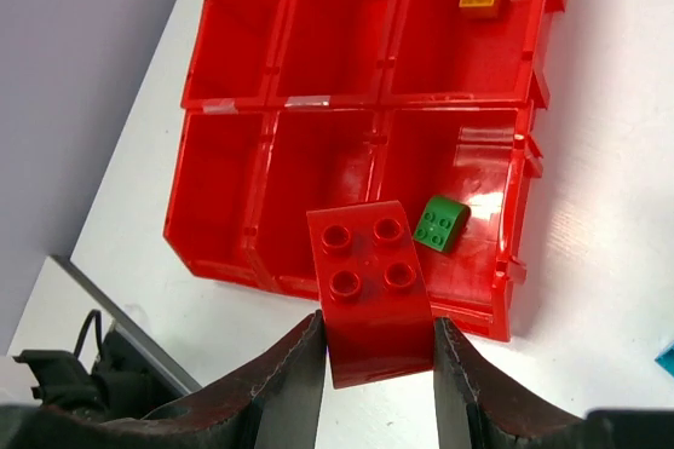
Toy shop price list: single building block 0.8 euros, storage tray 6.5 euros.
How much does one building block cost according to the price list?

0.8 euros

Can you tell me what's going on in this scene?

A black two-fingered gripper is holding a red studded toy brick over a red tray divided into compartments. A green block sits in one compartment and a yellow-orange piece is partly visible in another at the top. The tray rests on a white surface, with a grey area and some dark equipment off to the left.

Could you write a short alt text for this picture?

A black gripper holds a red toy brick above a red compartment tray on a white surface.

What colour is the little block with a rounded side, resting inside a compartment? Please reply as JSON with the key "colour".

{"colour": "green"}

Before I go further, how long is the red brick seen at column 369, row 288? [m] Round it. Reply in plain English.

The estimated length of the red brick seen at column 369, row 288 is 0.06 m.

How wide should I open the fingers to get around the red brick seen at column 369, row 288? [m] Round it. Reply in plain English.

To grasp the red brick seen at column 369, row 288, the gripper must open about 0.03 m.

